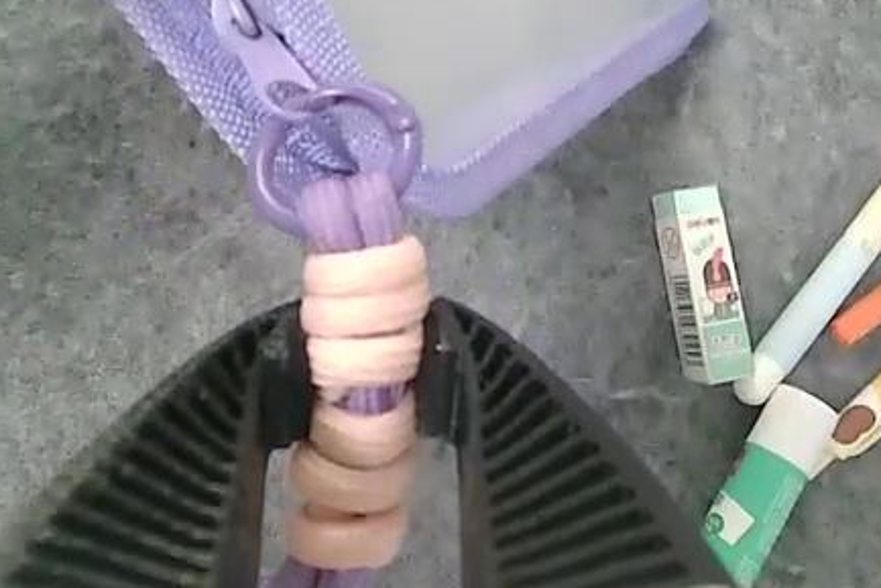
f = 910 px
[request] I'd like to know the width of the small eraser at <702, 281>.
[reply] ~0.8 in
[request] The small eraser at <702, 281>: how long?
[reply] ~2.4 in
